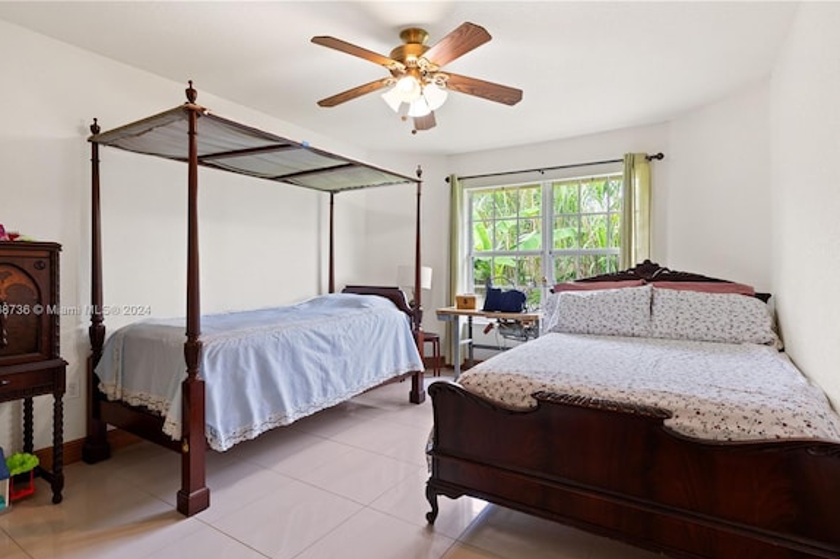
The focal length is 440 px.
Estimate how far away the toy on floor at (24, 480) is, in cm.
223.0
